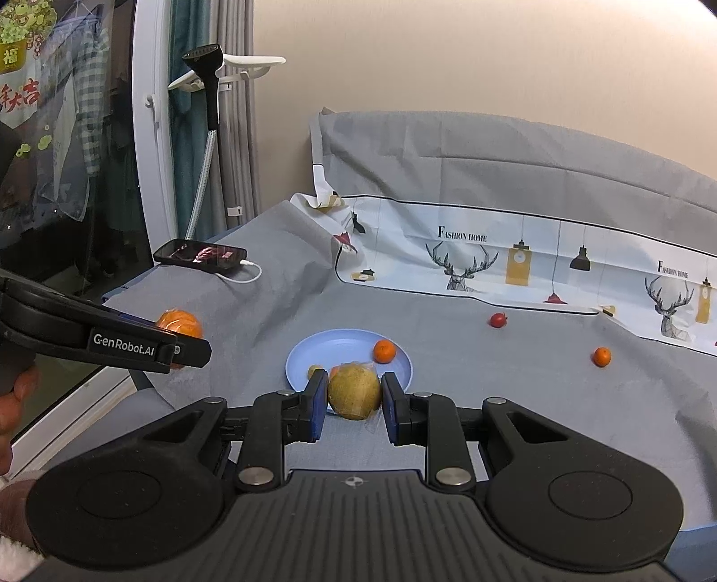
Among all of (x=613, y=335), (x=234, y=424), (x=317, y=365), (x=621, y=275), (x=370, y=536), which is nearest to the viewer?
(x=370, y=536)

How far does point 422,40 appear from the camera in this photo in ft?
2.532

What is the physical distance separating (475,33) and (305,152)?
0.704 m

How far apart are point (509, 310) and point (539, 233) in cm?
21.7

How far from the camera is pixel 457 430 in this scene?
7.7 cm

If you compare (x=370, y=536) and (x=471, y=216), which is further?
(x=471, y=216)

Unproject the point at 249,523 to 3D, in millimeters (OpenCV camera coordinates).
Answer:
(-17, 36, 43)

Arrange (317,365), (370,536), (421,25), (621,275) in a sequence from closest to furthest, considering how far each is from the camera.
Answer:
(370,536) → (317,365) → (621,275) → (421,25)

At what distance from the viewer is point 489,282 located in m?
0.798

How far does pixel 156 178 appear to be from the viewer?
1.024 metres

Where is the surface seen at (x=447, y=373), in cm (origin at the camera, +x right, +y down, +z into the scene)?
(15.3, 12.1, 53.8)

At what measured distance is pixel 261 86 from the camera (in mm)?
1029

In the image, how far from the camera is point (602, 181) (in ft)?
2.029

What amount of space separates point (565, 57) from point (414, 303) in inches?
33.78

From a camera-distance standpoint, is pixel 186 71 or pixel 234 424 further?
pixel 186 71

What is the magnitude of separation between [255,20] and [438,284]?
1188mm

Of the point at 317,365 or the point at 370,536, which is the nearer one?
the point at 370,536

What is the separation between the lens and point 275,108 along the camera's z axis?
1.051m

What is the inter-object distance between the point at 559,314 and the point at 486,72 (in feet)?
2.298

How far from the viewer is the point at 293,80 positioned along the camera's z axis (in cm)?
98.0

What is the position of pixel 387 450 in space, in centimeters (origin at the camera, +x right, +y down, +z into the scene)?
(4.0, 19.4, 40.3)

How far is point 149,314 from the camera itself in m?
0.394

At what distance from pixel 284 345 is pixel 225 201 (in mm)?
694
